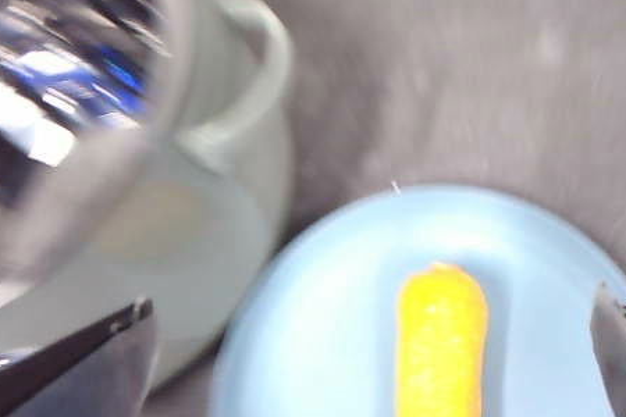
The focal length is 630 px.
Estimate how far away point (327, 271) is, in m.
0.319
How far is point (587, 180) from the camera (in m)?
0.324
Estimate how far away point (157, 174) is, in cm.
22.6
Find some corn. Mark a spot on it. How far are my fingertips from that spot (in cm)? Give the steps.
Where the fingertips would meet: pixel (379, 316), depth ≈ 13.4 cm
Corn: pixel (441, 380), depth ≈ 26.0 cm
Ahead = object depth − fingertip depth = 26.0 − 13.4 = 12.6 cm
Right of the fingertips ≈ 2.6 cm
Down from the fingertips ≈ 5.1 cm
Distance = √(ahead² + right² + down²) = √(12.6² + 2.6² + 5.1²) = 13.8 cm
